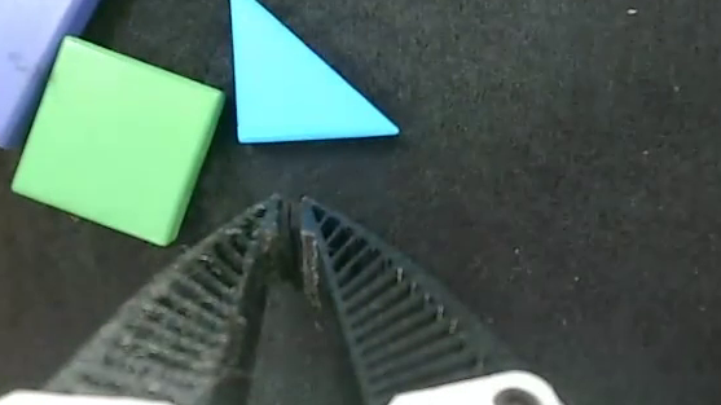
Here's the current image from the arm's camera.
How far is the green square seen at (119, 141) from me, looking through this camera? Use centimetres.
13.1 cm.

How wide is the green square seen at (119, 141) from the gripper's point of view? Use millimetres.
38 mm.

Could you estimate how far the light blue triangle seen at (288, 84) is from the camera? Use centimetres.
12.8 cm.

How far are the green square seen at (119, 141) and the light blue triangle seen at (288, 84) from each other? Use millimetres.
40 mm.

